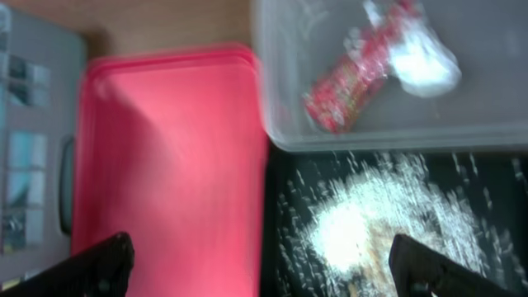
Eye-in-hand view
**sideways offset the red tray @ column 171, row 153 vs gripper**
12.4cm to the left

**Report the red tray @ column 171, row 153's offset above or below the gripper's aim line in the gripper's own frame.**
8.6cm down

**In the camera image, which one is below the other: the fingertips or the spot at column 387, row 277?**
the spot at column 387, row 277

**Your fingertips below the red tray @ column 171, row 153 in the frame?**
yes

